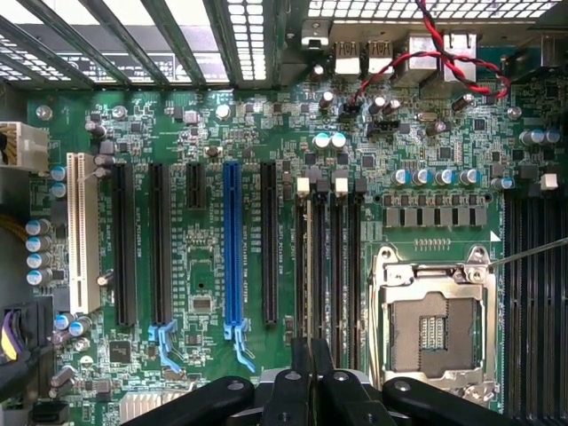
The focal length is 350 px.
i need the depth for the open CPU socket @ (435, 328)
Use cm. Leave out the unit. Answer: 20.5
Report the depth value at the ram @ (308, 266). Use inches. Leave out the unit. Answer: 7.7
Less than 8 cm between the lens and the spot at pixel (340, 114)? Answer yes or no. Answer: No
